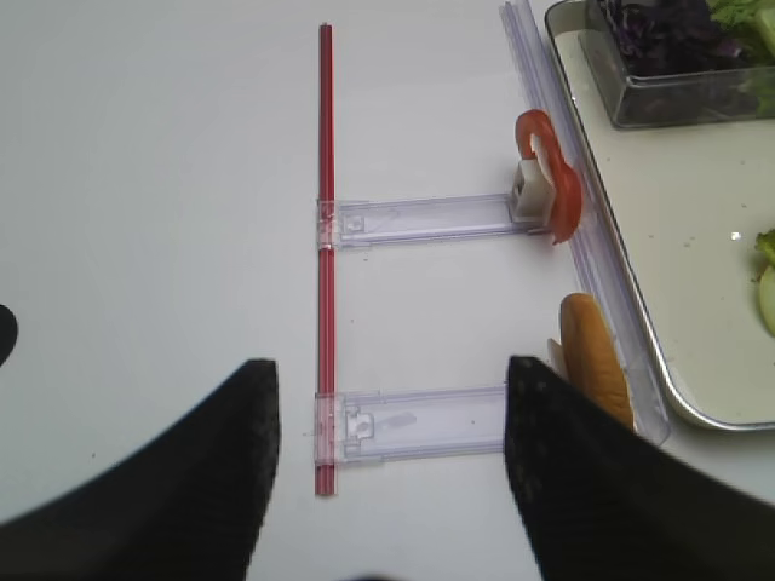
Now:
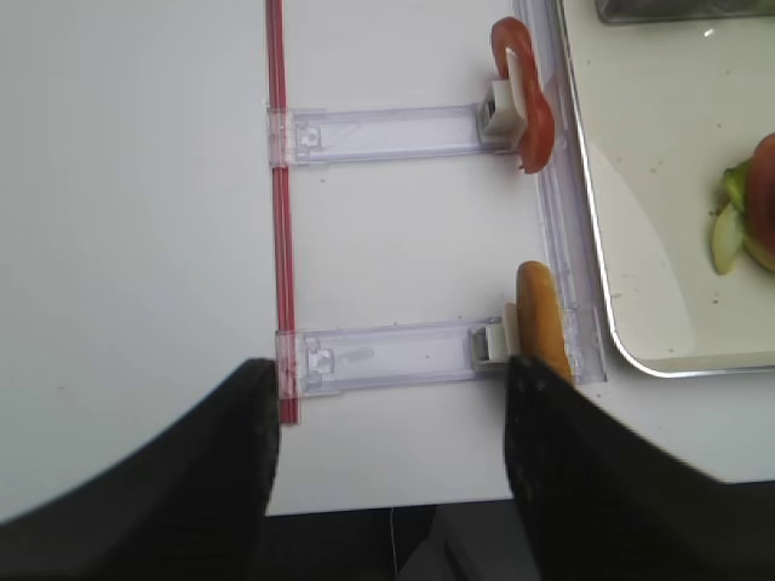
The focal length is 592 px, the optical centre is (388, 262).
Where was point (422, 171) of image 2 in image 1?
[459, 249]
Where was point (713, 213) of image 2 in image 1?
[755, 280]
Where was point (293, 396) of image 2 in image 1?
[330, 463]
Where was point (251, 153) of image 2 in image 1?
[299, 237]
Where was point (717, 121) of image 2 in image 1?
[741, 203]
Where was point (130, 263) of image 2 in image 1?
[178, 333]
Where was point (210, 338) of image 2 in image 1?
hidden
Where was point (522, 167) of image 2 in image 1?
[555, 242]
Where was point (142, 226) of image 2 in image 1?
[193, 301]
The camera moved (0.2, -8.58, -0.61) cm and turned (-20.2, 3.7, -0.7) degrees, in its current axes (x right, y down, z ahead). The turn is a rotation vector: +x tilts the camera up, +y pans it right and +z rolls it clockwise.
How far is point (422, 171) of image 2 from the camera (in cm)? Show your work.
Match in image 1: (459, 249)
Lens distortion: small
Without the rotation = (459, 249) rotated by (20.2, -3.7, 0.7) degrees = (425, 31)
Shift in y = 31 - 171 = -140 px
Pixels from centre = 31 - 262 = -231 px
Depth = (focal length * move down - pixels from centre * move ahead) / shift = (592 * (-8.58) - (-231) * (-0.61)) / (-140) = (-5079.36 - 140.91) / (-140) = -5220.27 / (-140) = 37.3 cm
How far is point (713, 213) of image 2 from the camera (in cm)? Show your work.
Match in image 1: (755, 280)
Lens distortion: small
Without the rotation = (755, 280) rotated by (20.2, -3.7, 0.7) degrees = (722, 72)
Shift in y = 72 - 213 = -141 px
Pixels from centre = 72 - 262 = -190 px
Depth = (focal length * move down - pixels from centre * move ahead) / shift = (592 * (-8.58) - (-190) * (-0.61)) / (-141) = (-5079.36 - 115.9) / (-141) = -5195.26 / (-141) = 36.8 cm
